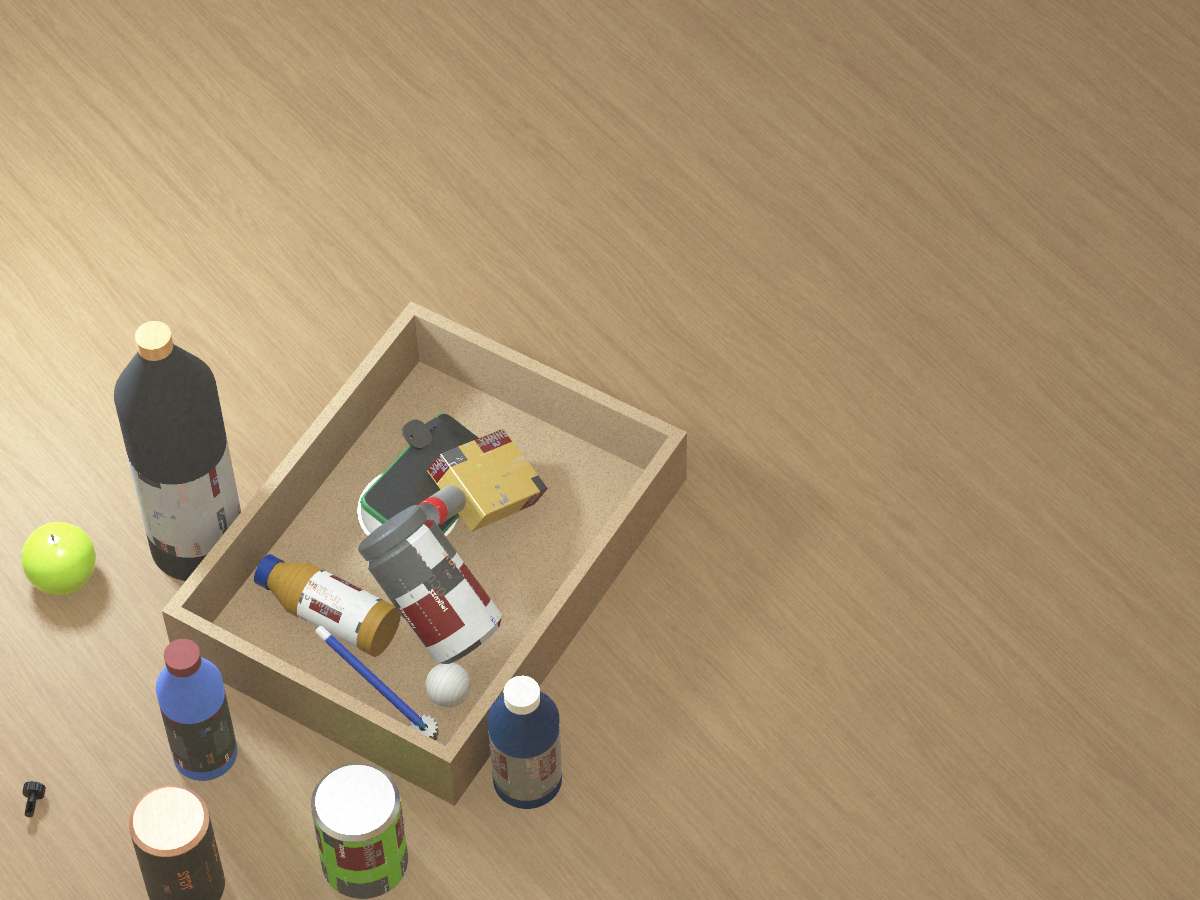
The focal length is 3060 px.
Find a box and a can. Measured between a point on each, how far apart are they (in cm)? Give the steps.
Box: at (489, 478), depth ≈ 278.2 cm
Can: at (176, 845), depth ≈ 249.8 cm
Offset in the image plane ≈ 38.5 cm
Depth offset = 278.2 - 249.8 = 28.4 cm
Straight-line distance = √(offset in the image plane² + depth offset²) = √(38.5² + 28.4²) = 47.8 cm
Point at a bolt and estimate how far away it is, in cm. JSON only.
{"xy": [32, 795], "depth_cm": 265.0}
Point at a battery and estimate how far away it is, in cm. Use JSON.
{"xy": [444, 504], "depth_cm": 273.0}
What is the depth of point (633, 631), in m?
2.754
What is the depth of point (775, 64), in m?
3.150
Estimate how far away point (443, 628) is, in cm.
265.6
